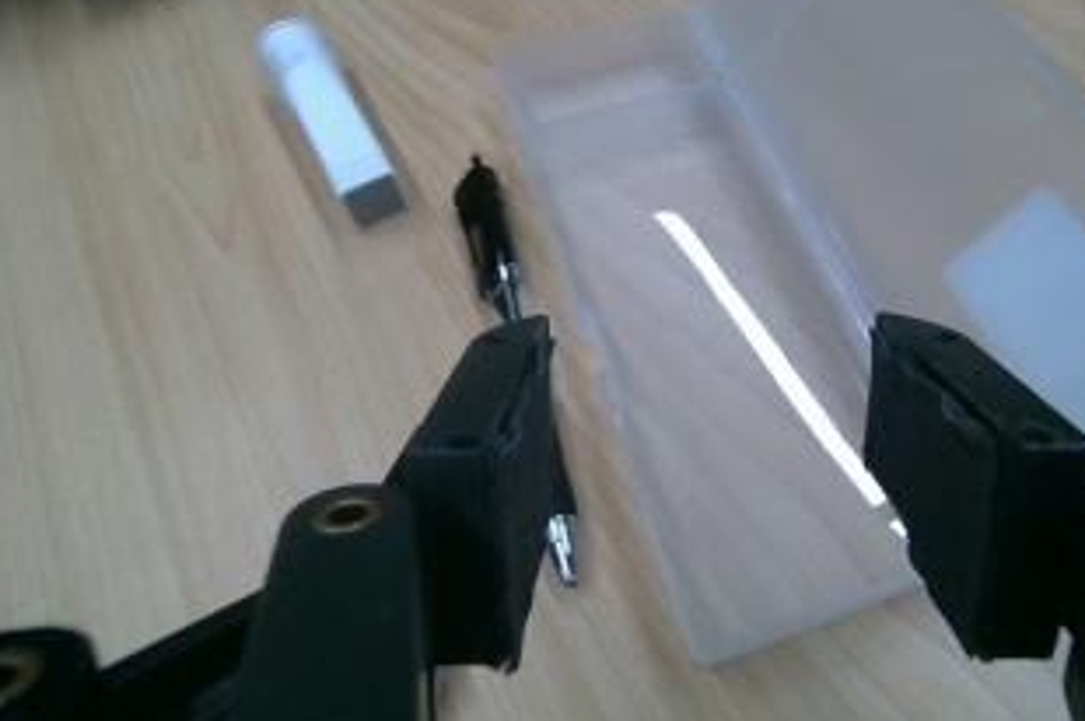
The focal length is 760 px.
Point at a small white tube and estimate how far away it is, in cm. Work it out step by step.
Pixel: (306, 68)
Endpoints: (306, 133), (355, 106)
Span in pixels = √((355 - 306)² + (133 - 106)²) = 56 px
Physical span ≈ 1.8 cm
Distance = focal length · physical span / span in pixels = 760 · 1.8 / 56 = 24.4 cm
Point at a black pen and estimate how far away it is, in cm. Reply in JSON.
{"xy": [481, 194], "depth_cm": 24.7}
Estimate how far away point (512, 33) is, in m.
0.31
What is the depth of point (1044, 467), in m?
0.07
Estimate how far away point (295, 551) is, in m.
0.06
